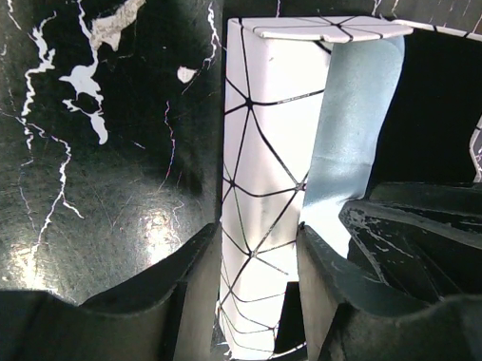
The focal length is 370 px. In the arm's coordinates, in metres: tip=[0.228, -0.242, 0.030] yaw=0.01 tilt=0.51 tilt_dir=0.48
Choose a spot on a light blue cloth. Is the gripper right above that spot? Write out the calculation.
Light blue cloth: at (363, 67)
Spot straight below the gripper: (258, 231)
Offset right in the picture: about 0.050 m
Offset up in the picture: about 0.057 m
Picture right, in the arm's axes = (cos(yaw), sin(yaw)) = (cos(0.01), sin(0.01)) = (1.000, 0.010)
Picture up, in the arm's axes = (-sin(yaw), cos(yaw)) = (-0.010, 1.000)
Move = offset right * picture right + offset up * picture up = 0.050 * (1.000, 0.010) + 0.057 * (-0.010, 1.000) = (0.049, 0.058) m
New position = tip + move = (0.228, -0.242) + (0.049, 0.058) = (0.277, -0.184) m
Distance to move = sqrt(0.049^2 + 0.058^2) = 0.076 m
Lined up (within 0.02 m)? 0.076 >= 0.02, so no
